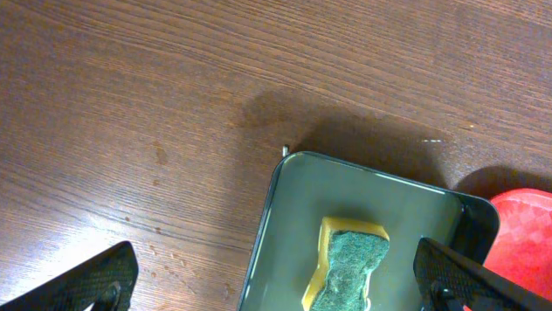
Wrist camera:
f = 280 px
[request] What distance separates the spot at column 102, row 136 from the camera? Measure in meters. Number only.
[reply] 0.253
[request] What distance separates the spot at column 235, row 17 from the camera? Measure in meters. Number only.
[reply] 0.236
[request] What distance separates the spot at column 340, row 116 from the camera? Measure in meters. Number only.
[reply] 0.250
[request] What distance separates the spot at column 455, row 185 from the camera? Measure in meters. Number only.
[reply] 0.261
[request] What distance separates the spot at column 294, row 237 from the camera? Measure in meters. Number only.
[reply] 0.269
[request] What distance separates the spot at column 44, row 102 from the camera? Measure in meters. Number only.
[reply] 0.248
